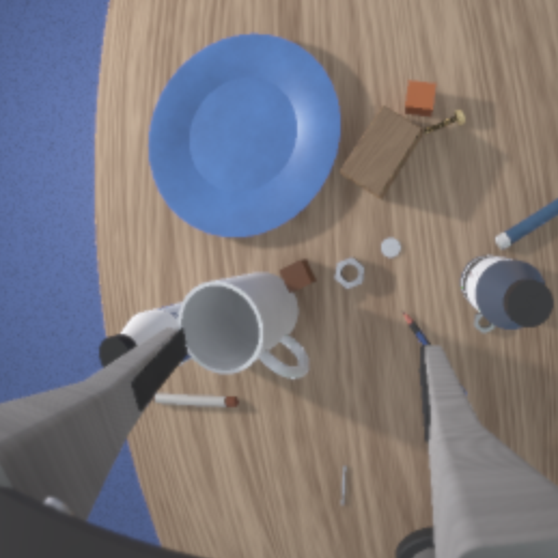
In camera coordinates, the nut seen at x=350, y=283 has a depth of 0.410 meters.
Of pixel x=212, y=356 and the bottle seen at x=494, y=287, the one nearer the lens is the bottle seen at x=494, y=287.
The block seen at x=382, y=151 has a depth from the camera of 0.369 meters.
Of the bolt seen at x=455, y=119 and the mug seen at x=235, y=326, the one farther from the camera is the mug.
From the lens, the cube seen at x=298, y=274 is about 0.413 meters away.
